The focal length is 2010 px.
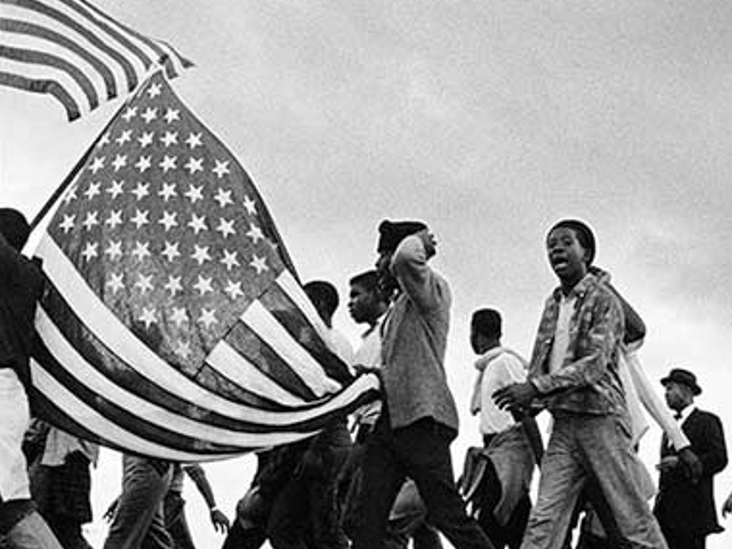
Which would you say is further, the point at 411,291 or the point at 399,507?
the point at 399,507

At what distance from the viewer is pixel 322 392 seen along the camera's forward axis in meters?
11.1

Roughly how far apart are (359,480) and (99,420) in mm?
1427

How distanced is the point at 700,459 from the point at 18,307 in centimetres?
535

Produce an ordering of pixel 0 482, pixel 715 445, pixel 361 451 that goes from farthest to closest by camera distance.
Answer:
pixel 715 445 > pixel 361 451 > pixel 0 482

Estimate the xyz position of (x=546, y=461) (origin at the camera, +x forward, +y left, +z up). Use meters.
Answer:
(10.44, -0.93, -0.97)

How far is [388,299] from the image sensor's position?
38.6 ft

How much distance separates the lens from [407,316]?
33.1ft

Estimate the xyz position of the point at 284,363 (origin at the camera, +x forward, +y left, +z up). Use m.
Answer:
(11.14, 0.45, -0.49)

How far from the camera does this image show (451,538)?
990cm

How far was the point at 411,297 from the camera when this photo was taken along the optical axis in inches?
394

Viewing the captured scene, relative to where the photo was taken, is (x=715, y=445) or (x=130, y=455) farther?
(x=715, y=445)

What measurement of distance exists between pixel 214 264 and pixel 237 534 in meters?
1.59

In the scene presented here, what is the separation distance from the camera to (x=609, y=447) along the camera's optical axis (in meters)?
10.2

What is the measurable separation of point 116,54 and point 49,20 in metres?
0.47

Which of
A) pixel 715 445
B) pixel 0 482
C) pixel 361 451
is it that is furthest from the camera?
pixel 715 445

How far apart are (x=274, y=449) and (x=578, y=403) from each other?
6.42 ft

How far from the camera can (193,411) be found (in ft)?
35.6

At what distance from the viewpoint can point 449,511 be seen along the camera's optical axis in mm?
9879

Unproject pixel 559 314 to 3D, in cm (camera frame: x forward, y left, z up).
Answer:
(1040, -100, -21)

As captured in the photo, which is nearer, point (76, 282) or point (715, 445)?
point (76, 282)

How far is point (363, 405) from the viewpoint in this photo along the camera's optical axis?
36.9 feet

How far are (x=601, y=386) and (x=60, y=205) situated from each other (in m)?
3.21
